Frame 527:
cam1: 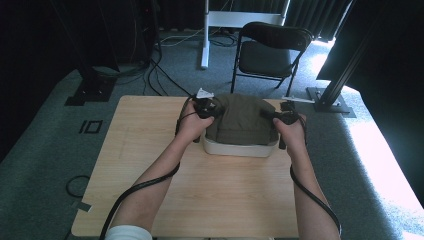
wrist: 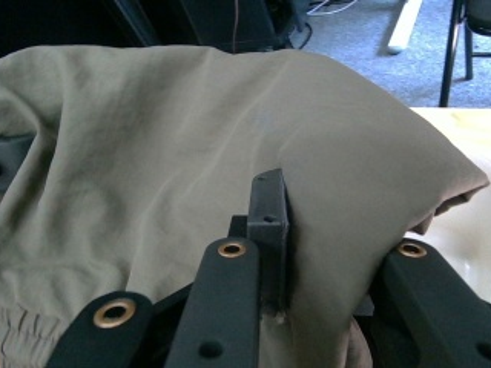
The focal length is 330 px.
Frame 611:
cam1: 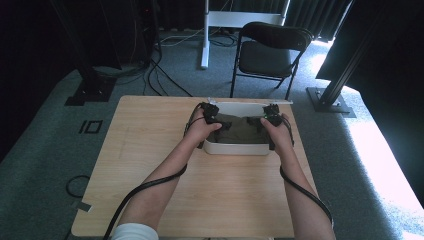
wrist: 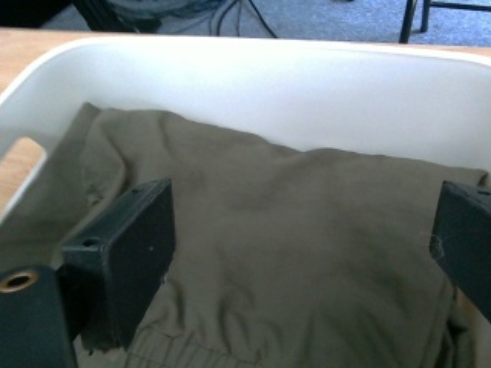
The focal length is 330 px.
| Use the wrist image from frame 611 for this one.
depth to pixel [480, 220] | 7.1 centimetres |
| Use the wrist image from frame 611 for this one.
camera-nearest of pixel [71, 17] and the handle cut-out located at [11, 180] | the handle cut-out located at [11, 180] |
